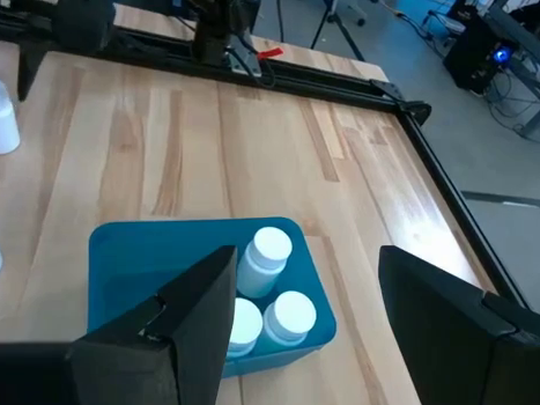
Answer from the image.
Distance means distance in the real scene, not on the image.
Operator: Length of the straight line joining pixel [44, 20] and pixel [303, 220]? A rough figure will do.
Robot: 32 cm
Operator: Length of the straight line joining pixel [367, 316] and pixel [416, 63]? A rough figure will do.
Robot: 351 cm
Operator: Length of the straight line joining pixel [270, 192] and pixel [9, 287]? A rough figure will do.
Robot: 28 cm
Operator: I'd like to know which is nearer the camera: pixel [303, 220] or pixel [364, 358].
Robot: Pixel [364, 358]
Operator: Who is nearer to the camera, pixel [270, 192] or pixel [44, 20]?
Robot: Pixel [44, 20]
